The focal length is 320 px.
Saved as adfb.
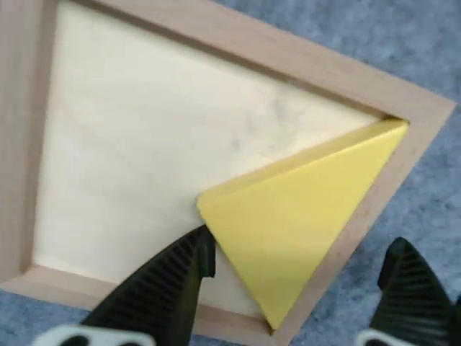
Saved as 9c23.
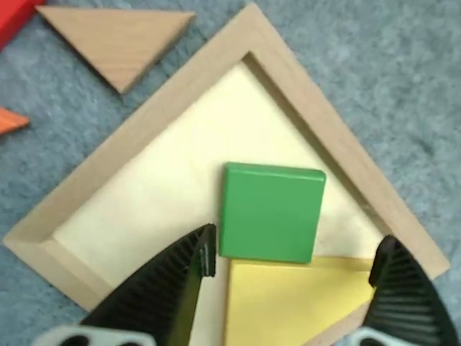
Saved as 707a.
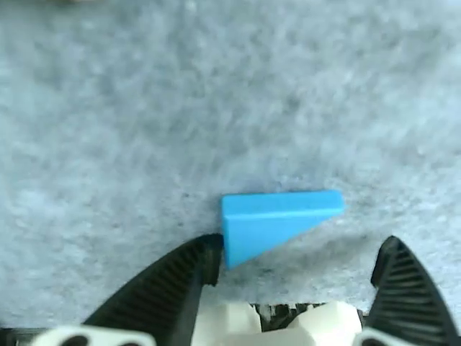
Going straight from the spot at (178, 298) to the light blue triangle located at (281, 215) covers 1.4 inches.
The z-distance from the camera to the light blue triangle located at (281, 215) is 3.5 inches.
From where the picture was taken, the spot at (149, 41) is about 2.4 inches away.
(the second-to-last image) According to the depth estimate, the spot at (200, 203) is 4.8 inches from the camera.
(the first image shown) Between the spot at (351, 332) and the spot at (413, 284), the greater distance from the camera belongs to the spot at (351, 332).
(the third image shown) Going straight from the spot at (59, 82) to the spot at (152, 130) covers 0.8 inches.
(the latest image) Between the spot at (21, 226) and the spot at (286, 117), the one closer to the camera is the spot at (286, 117).
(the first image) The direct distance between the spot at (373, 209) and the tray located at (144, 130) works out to 3.1 inches.
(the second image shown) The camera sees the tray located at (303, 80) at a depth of 4.1 inches.
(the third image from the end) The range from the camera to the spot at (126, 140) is 4.0 inches.
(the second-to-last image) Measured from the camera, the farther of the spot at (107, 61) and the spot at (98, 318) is the spot at (107, 61).
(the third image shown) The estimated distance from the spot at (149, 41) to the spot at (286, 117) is 1.3 inches.
